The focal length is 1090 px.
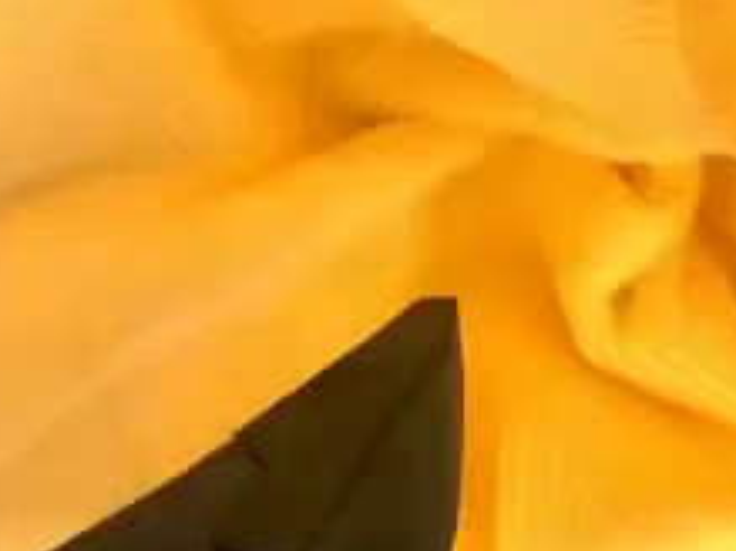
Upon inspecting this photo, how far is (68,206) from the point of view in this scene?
0.157 meters

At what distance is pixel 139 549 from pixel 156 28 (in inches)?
3.93

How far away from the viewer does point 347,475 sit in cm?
7.2

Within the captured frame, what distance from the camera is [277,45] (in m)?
0.152

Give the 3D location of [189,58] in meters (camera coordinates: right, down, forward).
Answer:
(-0.024, -0.030, 0.153)

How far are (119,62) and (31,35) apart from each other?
0.037ft

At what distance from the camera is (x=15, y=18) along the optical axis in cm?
14.9

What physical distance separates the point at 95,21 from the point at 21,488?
0.063 meters

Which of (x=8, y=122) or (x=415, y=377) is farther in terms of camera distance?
(x=8, y=122)

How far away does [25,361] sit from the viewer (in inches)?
6.21

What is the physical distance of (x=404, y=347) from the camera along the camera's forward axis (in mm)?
94

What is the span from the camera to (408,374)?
8.8cm

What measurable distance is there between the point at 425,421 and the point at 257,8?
0.082m

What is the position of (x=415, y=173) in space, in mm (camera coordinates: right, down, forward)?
(7, -14, 145)

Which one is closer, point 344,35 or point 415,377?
point 415,377

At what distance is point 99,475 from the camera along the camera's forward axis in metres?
0.156

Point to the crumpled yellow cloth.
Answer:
(606, 68)
